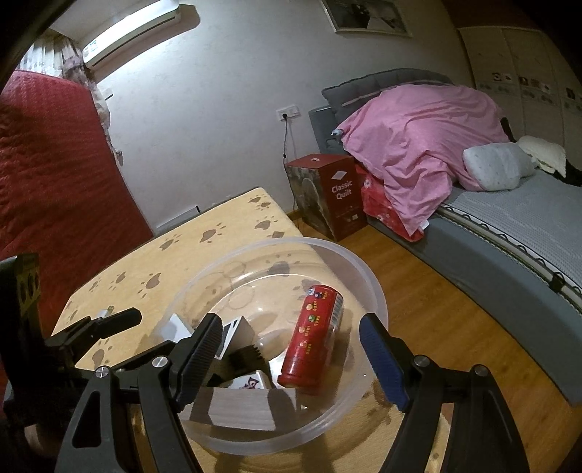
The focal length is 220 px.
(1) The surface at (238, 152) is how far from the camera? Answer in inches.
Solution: I'd estimate 60.9 in.
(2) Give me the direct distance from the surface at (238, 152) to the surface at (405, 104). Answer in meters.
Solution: It comes to 1.214 m.
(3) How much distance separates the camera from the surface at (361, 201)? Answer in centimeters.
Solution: Maybe 141.7 cm.
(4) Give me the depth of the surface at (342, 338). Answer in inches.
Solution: I'd say 7.0 in.
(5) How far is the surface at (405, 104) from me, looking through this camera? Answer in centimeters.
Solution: I'd say 95.2 cm.
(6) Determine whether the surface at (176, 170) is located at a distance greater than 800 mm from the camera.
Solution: yes
